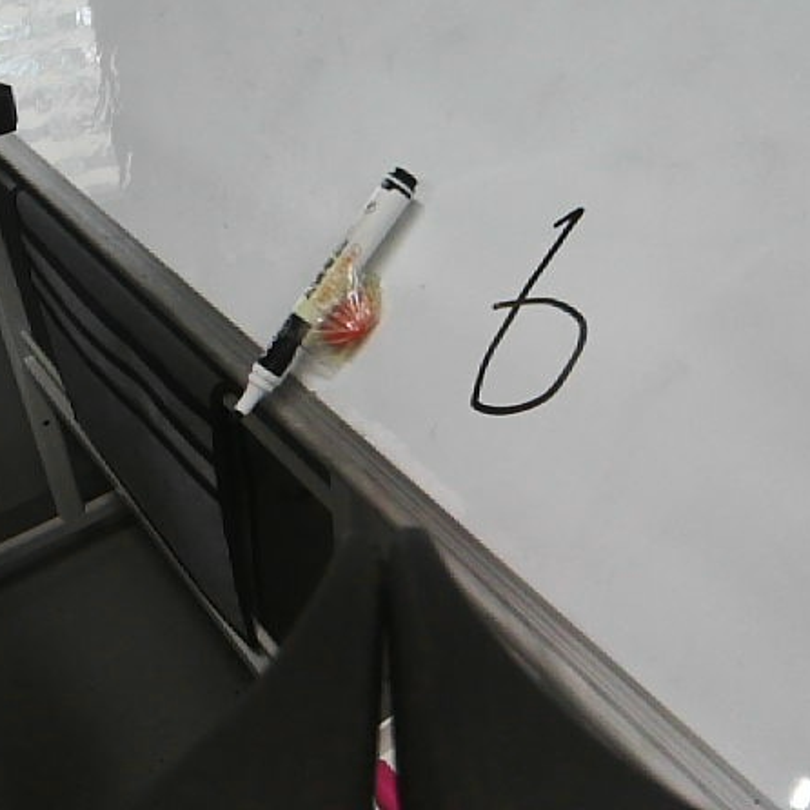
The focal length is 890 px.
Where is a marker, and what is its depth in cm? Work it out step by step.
Location: (391, 197)
Endpoints: (241, 412), (408, 172)
Span in the image = sqrt((408 - 241)^2 + (412 - 172)^2) = 292 px
Real span: about 13.2 cm
Distance = focal length * real span / span in the image = 890 * 13.2 / 292 = 40.2 cm
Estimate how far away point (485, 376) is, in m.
0.36
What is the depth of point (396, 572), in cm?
9.7
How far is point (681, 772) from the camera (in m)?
0.26
